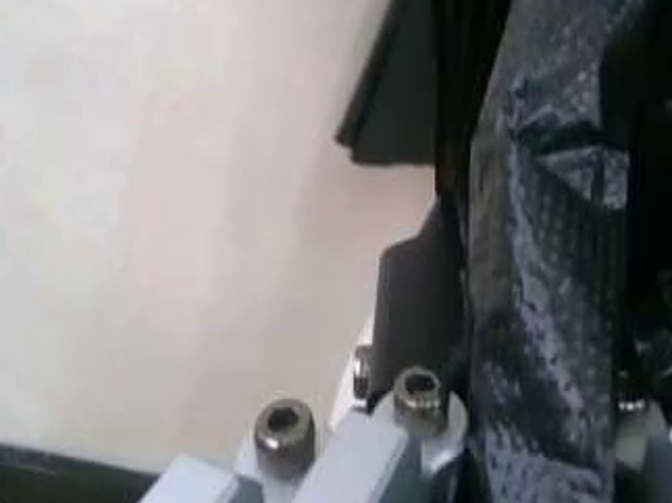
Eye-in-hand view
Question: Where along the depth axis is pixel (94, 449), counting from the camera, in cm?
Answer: 52.5 centimeters

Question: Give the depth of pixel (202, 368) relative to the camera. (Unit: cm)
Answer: 48.3 centimeters

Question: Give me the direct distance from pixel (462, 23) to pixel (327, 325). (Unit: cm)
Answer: 35.0 centimeters

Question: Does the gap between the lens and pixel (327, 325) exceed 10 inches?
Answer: yep

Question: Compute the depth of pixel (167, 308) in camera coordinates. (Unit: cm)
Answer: 45.0 centimeters

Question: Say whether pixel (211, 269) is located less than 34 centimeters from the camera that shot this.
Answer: nope

